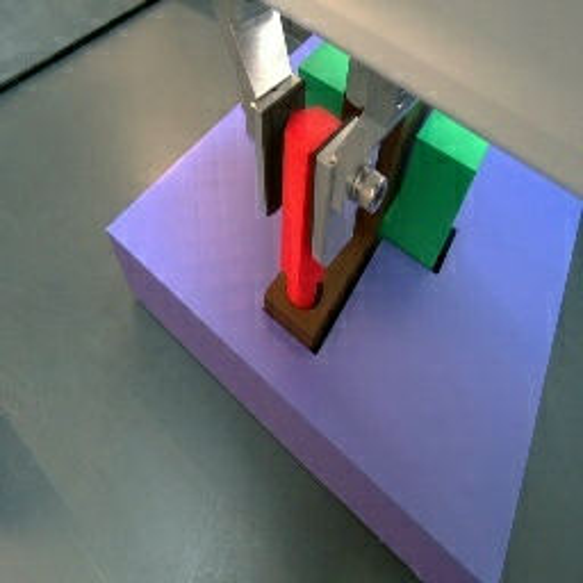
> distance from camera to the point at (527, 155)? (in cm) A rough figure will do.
That's 6 cm.
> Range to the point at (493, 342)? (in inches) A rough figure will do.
Somewhere near 7 in.
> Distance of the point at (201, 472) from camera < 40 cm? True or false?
true
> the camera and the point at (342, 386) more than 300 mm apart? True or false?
false
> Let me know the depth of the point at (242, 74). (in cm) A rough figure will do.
Approximately 13 cm.
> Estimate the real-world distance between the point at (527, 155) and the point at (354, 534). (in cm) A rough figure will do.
Just about 17 cm.
